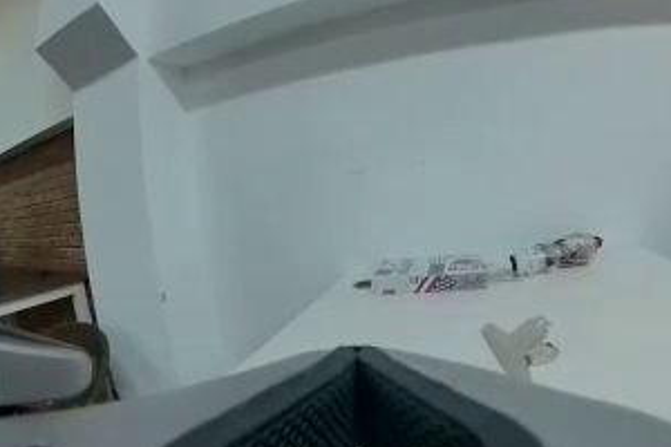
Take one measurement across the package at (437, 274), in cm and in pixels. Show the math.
True size ≈ 26.0 cm
Opposite edges: (371, 277), (487, 272)
Size in pixels = sqrt((487 - 371)^2 + (277 - 272)^2) = 116 px
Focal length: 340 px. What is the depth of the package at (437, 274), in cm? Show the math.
Depth = focal length * true size / size in pixels = 340 * 26.0 / 116 = 76.2 cm
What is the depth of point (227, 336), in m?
1.076
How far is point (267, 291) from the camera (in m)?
1.019
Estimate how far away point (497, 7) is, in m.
0.797
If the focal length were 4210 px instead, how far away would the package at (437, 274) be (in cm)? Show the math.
Depth = focal length * true size / size in pixels = 4210 * 26.0 / 116 = 943.6 cm
